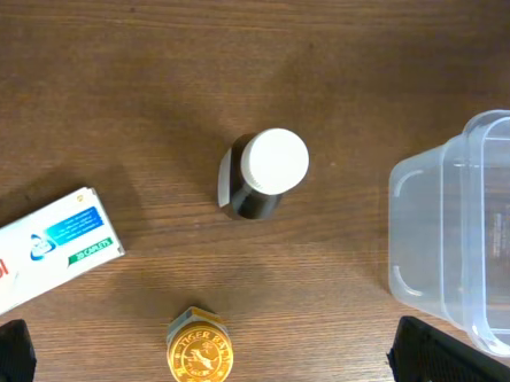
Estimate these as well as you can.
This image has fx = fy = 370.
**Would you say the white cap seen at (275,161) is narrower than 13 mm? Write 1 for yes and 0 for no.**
0

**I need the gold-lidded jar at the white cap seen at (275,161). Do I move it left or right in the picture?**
Right.

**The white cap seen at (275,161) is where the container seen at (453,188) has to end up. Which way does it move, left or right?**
Left.

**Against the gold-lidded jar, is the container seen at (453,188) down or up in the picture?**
Up.

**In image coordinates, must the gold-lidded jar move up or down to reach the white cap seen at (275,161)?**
Up.

